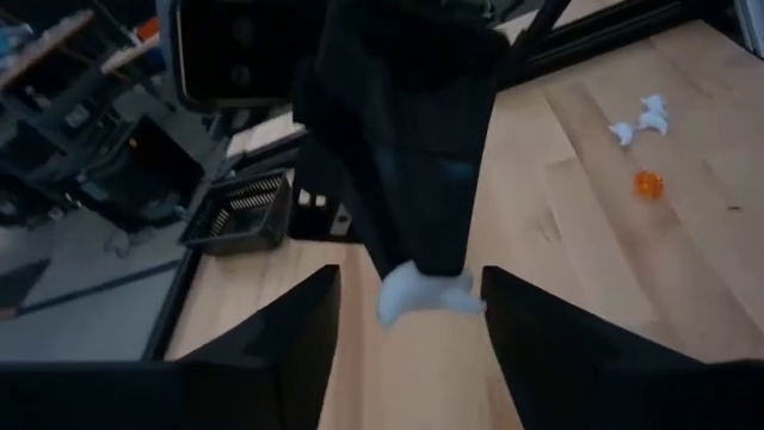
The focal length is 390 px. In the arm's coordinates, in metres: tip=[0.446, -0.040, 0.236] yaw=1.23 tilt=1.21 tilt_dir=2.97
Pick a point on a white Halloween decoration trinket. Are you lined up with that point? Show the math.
White Halloween decoration trinket: pixel (425, 294)
Going straight down, the gripper lands at: (420, 285)
Offset right in the image ≈ 0.004 m
Offset up in the image ≈ -0.010 m
Image right, in the arm's axes = (cos(yaw), sin(yaw)) = (cos(1.23), sin(1.23)) = (0.334, 0.942)
Image up, in the arm's axes = (-sin(yaw), cos(yaw)) = (-0.942, 0.334)
Move = offset right · image right + offset up · image up = 0.004 · (0.334, 0.942) + (-0.010) · (-0.942, 0.334) = (0.011, 0.000) m
Goal = tip + move = (0.446, -0.040) + (0.011, 0.000) = (0.457, -0.040) m
Distance to move = √(0.011² + 0.000²) = 0.011 m
Lined up (within 0.02 m)? 0.011 < 0.02, so yes
